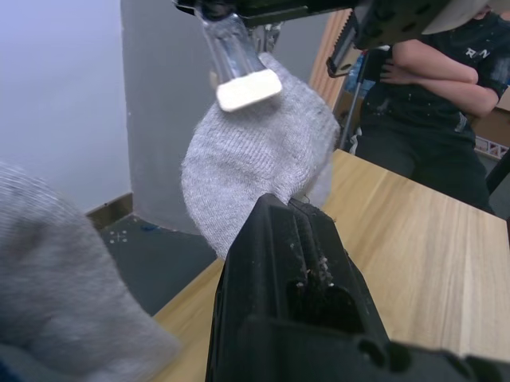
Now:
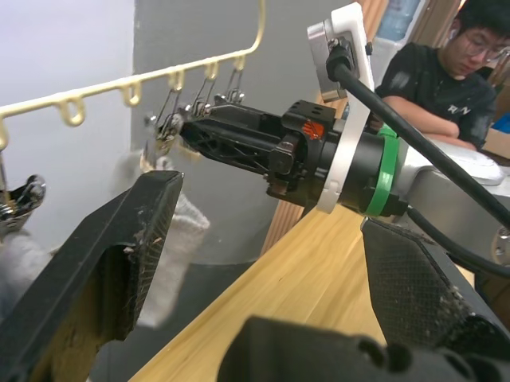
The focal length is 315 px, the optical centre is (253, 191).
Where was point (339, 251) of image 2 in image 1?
[356, 202]
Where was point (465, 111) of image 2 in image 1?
[485, 55]
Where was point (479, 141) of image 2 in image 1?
[499, 85]
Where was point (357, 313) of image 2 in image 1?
[383, 263]
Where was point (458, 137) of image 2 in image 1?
[477, 83]
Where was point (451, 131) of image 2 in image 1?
[470, 77]
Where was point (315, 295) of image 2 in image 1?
hidden
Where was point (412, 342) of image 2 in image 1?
on the gripper
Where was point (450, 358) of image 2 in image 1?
on the gripper
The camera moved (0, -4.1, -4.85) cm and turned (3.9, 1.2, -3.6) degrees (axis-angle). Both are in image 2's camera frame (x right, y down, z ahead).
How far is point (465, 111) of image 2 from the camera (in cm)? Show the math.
In image 1: (485, 55)
Lens distortion: too large to triangulate
Depth ≈ 101.7 cm
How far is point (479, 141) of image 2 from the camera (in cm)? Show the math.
In image 1: (499, 85)
Lens distortion: too large to triangulate
Depth ≈ 101.0 cm
